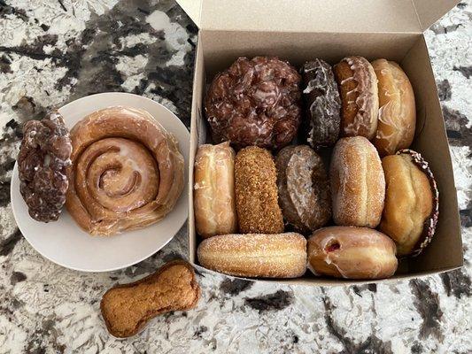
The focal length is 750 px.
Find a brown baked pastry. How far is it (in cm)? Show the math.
Location: (122, 171)
Opposite edges: (109, 234), (135, 108)
Apparent size = √((135 − 109)² + (234 − 108)²) = 129 px
Actual size ≈ 12.8 cm
Depth = focal length × actual size ÷ apparent size = 750 × 12.8 ÷ 129 = 74.4 cm
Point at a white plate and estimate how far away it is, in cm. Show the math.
Location: (98, 247)
Opposite edges: (68, 266), (158, 103)
Apparent size = √((158 − 68)² + (266 − 103)²) = 186 px
Actual size ≈ 18.6 cm
Depth = focal length × actual size ÷ apparent size = 750 × 18.6 ÷ 186 = 75.0 cm
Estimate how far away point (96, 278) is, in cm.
76.1
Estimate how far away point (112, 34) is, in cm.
86.4
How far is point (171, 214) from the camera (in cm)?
75.7
